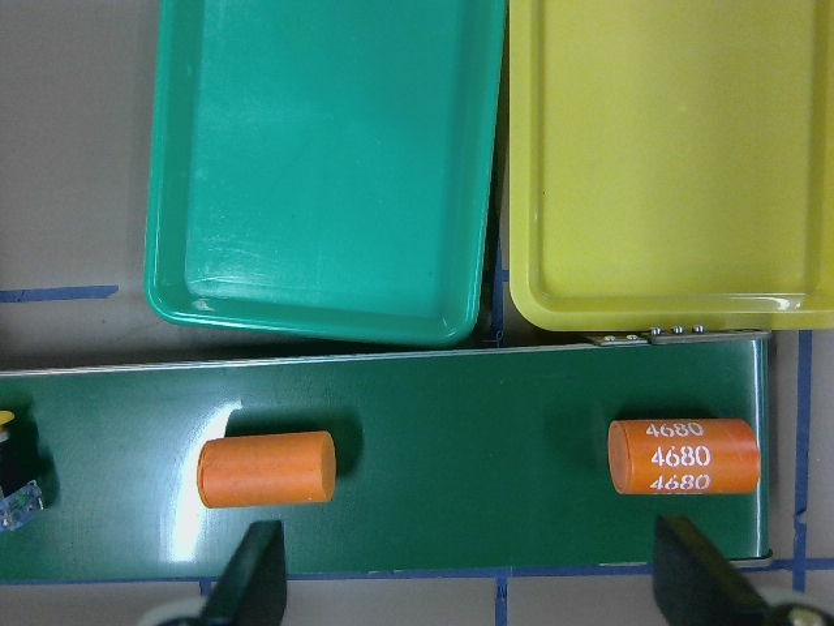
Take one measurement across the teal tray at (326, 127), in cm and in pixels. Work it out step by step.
True size ≈ 24.9 cm
Opposite edges: (153, 153), (488, 174)
Size in pixels = sqrt((488 - 153)^2 + (174 - 153)^2) = 336 px
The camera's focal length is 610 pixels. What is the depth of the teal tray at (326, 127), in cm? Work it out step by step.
Distance from the camera = focal length * true size / size in pixels = 610 * 24.9 / 336 = 45.2 cm
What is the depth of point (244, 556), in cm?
12.7
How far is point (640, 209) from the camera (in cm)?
46.1
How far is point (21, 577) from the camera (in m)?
0.431
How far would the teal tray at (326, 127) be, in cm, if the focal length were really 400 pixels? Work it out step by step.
Distance from the camera = focal length * true size / size in pixels = 400 * 24.9 / 336 = 29.6 cm
